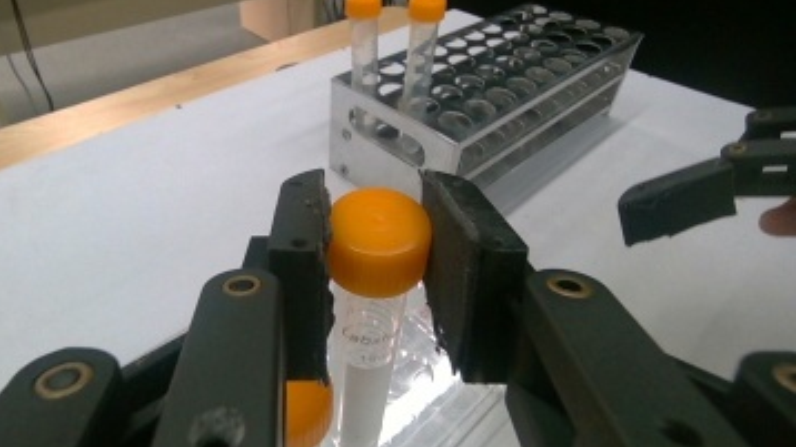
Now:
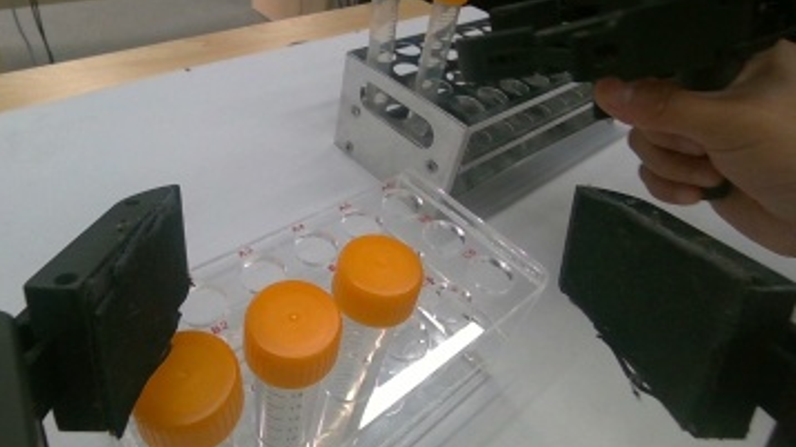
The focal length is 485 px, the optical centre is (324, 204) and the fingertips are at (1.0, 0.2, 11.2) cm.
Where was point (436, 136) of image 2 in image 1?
[428, 155]
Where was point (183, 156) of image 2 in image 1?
[181, 197]
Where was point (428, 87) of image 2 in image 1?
[415, 104]
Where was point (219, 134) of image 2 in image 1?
[214, 170]
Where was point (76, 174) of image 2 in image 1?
[77, 226]
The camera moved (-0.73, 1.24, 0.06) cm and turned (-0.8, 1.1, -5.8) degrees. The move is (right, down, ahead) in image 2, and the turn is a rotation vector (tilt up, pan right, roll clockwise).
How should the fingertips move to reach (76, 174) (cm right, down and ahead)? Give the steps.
Same point in image 1: (77, 226)
Lens distortion: small
With the camera's turn undone = (77, 226) rotated by (0.8, -1.1, 5.8) degrees = (65, 194)
Disparity in y = 194 − 174 = 20 px
Pixels from centre = 194 − 204 = -10 px
Depth = (focal length × move down − pixels from centre × move ahead) ÷ disparity = (485 × 1.24 − (-10) × 0.06) ÷ 20 = (601.4 − (-0.6)) ÷ 20 = 602 ÷ 20 = 30.1 cm
Right of the camera = (x − centre x) × depth ÷ focal length = (76 − 324) × 30.1 ÷ 485 = -15.4 cm
Down from the camera = (y − centre y) × depth ÷ focal length = (174 − 204) × 30.1 ÷ 485 = -1.9 cm
Offset = (right, down, depth) − fingertips = (-15.4, -1.9, 30.1) − (1.0, 0.2, 11.2) = (-16.4, -2.1, 18.9) cm
Would closing now pinch that exact spot? no
